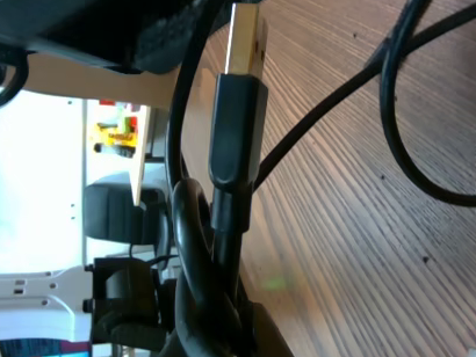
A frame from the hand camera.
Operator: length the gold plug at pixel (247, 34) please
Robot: 17 mm
